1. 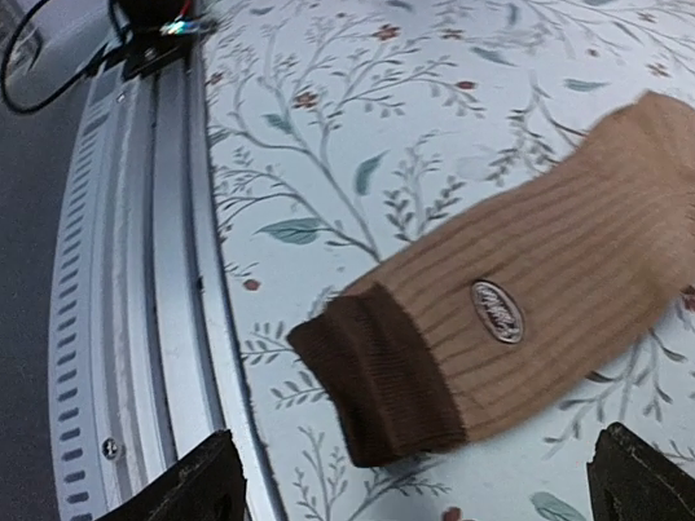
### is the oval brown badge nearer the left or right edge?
right

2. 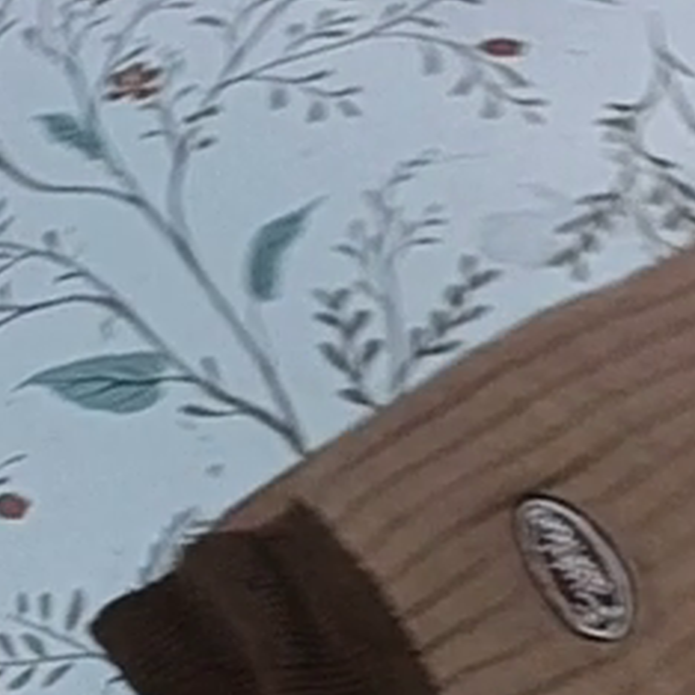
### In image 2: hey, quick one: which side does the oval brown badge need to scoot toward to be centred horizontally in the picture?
left

